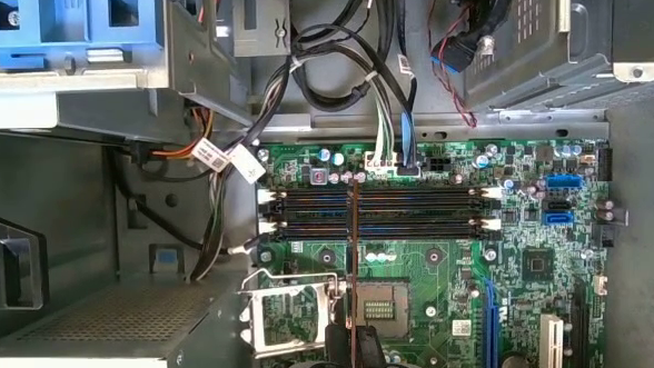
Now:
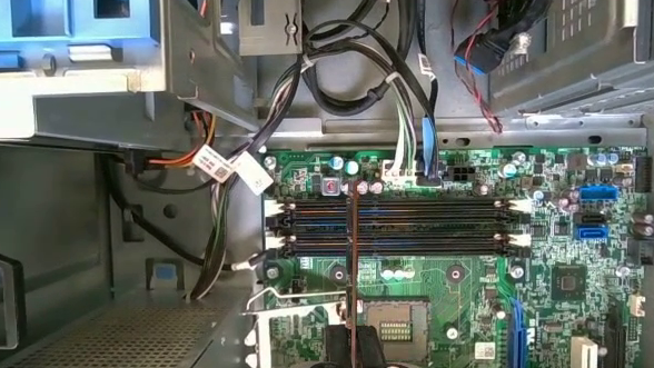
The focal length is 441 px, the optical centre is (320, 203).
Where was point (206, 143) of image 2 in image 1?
[204, 137]
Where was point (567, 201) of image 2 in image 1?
[535, 189]
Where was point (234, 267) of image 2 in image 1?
[230, 251]
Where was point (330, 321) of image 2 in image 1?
[319, 302]
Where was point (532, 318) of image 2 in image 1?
[504, 297]
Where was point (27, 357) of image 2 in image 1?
[46, 324]
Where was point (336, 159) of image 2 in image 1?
[323, 151]
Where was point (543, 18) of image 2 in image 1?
[504, 22]
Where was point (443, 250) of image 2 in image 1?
[422, 235]
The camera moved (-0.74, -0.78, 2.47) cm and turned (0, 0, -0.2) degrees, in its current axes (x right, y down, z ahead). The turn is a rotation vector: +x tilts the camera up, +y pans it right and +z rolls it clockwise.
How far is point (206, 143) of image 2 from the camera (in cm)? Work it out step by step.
Match in image 1: (204, 137)
Lens distortion: small
Without the rotation = (204, 137) rotated by (0, 0, 0.2) degrees = (204, 137)
Parallax in y = 137 − 143 = -6 px, too small to triangulate
Estimated depth ≈ 25.3 cm
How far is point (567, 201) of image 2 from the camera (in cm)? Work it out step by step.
Match in image 1: (535, 189)
Lens distortion: small
Without the rotation = (535, 189) rotated by (0, 0, 0.2) degrees = (535, 190)
Parallax in x = 535 − 567 = -32 px
Pixels from centre = 535 − 320 = 215 px
Depth = (focal length × move right − pixels from centre × move ahead) ÷ parallax = (441 × (-0.74) − 215 × 2.47) ÷ (-32) = (-326.34 − 531.05) ÷ (-32) = -857.39 ÷ (-32) = 26.8 cm
